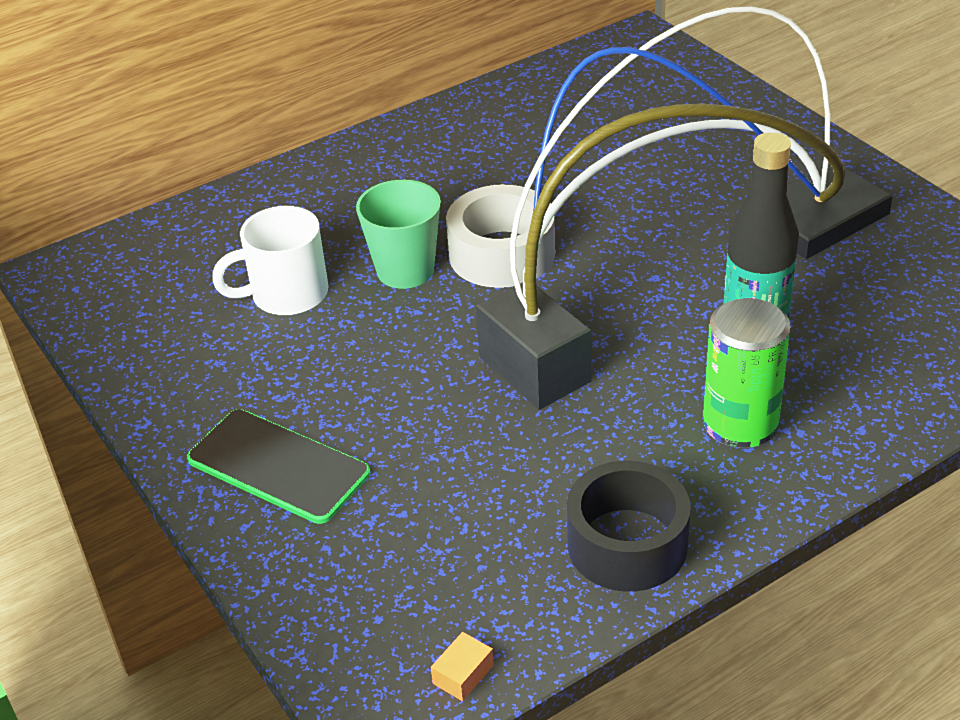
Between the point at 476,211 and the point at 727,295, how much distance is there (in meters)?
0.306

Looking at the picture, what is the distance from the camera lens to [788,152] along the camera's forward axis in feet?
3.947

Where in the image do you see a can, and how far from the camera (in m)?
(745,372), 1.202 m

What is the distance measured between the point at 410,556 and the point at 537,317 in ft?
0.830

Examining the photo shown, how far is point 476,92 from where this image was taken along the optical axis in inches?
67.92

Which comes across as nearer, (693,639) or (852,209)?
(852,209)

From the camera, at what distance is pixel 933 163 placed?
109.63 inches

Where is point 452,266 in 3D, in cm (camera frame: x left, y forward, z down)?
(2.8, 147.6, -9.5)

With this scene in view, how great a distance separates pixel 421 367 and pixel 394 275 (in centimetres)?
12.3

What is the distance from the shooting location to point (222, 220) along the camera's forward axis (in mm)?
1559

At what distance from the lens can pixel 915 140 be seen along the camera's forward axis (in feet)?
9.335

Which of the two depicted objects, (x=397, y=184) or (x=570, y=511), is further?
(x=397, y=184)

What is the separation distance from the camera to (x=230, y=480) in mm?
1262

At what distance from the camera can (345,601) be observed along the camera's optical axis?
45.81 inches

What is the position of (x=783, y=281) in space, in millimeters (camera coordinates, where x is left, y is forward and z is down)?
(-266, 1274, -69)

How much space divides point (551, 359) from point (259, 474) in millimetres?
275

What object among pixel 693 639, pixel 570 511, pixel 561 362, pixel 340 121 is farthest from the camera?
pixel 693 639

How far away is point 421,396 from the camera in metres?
1.338
